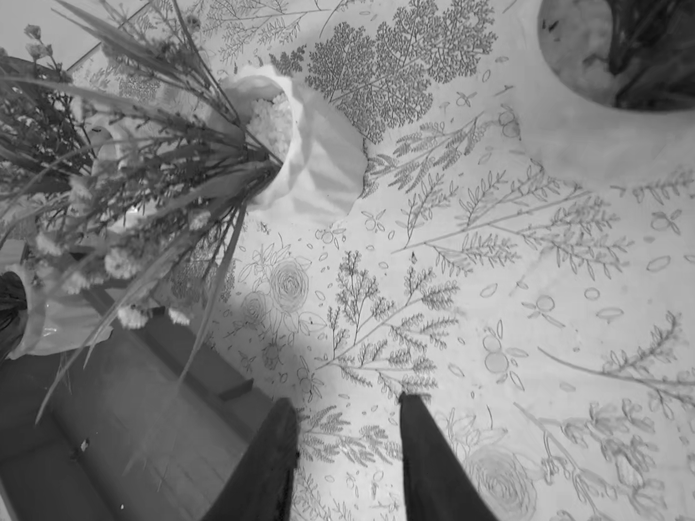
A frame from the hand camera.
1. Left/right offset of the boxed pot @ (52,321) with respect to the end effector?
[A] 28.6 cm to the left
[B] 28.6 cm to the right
A
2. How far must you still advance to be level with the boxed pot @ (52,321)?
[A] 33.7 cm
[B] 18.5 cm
B
